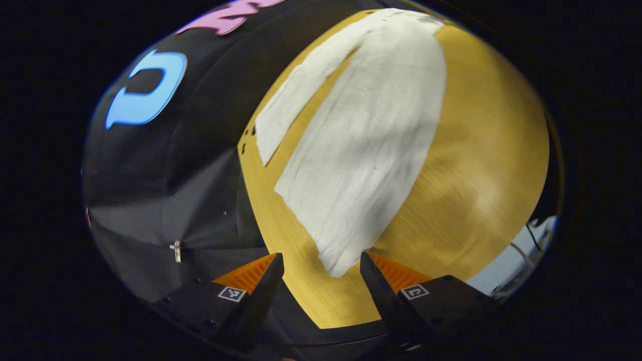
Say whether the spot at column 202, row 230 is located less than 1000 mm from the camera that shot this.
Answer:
yes
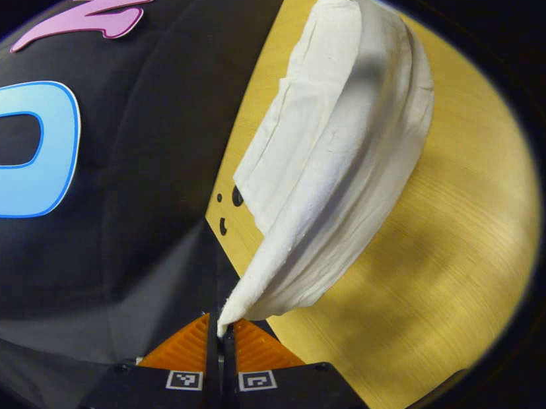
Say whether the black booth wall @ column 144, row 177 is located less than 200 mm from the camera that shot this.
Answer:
no
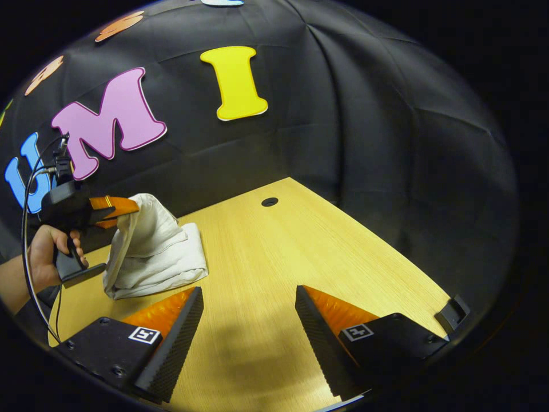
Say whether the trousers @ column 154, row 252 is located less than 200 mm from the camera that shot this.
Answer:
no
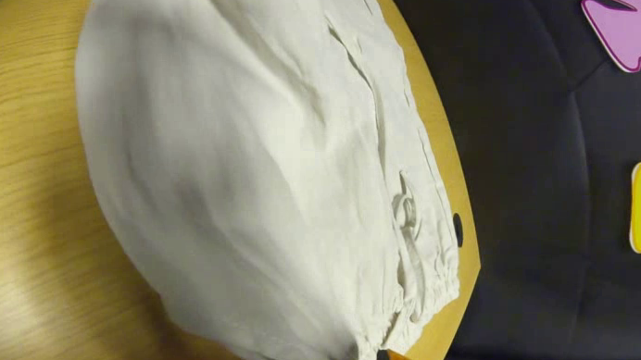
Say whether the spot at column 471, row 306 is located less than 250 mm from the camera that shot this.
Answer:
no
